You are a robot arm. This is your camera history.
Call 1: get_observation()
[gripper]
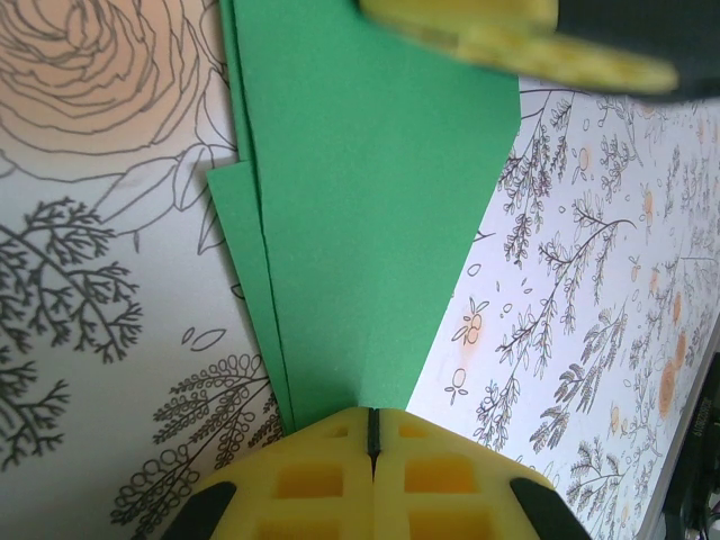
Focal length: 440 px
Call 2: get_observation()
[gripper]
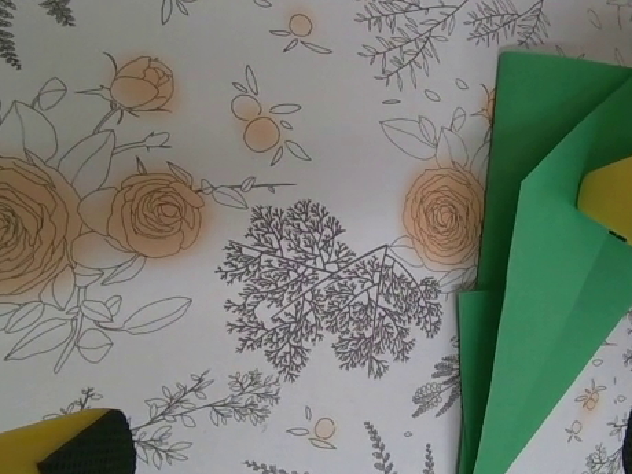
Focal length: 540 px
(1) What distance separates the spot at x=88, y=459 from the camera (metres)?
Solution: About 0.085 meters.
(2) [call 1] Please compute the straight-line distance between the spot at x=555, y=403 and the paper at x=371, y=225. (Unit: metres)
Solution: Best guess: 0.121 meters.
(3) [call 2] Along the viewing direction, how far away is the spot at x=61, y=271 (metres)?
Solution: It's about 0.160 meters away.
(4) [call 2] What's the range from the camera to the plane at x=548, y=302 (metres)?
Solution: 0.199 meters.
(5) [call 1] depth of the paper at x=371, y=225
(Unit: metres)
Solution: 0.094 meters or so.
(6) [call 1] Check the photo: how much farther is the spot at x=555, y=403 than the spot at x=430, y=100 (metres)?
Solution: Just about 0.064 meters.
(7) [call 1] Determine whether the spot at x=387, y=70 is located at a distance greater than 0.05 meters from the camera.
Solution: Yes
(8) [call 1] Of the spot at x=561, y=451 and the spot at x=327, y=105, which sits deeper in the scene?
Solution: The spot at x=561, y=451, by depth.
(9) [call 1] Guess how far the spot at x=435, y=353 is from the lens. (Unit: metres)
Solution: Looks like 0.115 meters.
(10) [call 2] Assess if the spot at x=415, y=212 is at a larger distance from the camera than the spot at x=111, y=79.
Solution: Yes
